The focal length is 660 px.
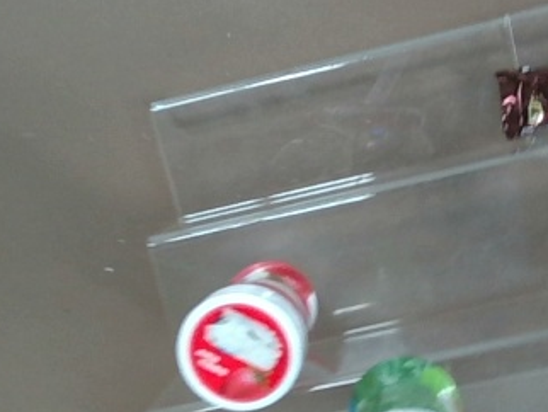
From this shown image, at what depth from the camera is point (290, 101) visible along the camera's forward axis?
0.45m

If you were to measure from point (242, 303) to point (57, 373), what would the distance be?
10.46 inches

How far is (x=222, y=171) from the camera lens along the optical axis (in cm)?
46.0

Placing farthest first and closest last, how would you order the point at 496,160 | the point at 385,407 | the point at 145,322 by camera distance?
the point at 145,322 > the point at 496,160 > the point at 385,407

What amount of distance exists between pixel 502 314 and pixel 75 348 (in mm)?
302

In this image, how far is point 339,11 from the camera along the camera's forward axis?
43.6 centimetres

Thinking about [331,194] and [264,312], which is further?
[331,194]

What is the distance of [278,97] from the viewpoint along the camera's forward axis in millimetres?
448

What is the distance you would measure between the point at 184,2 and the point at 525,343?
310mm

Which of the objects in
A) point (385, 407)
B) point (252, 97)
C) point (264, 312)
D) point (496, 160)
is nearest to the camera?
point (385, 407)

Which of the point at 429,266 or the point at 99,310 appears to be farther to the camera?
the point at 99,310

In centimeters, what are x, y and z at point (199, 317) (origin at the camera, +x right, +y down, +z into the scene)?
(-3.1, 4.8, 28.9)

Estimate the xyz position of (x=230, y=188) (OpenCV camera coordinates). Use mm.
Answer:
(-28, -12, 459)

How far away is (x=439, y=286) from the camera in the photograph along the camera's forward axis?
44.0 centimetres

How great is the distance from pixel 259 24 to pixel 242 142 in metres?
0.08

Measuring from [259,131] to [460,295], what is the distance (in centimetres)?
17.7

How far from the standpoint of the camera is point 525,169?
1.377ft

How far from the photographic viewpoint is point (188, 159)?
1.520 ft

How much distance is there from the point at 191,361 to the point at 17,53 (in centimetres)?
28.5

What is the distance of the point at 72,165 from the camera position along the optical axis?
1.566ft

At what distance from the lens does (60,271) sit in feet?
1.60

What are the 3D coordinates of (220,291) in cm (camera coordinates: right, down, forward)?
(-2.3, 3.8, 29.5)
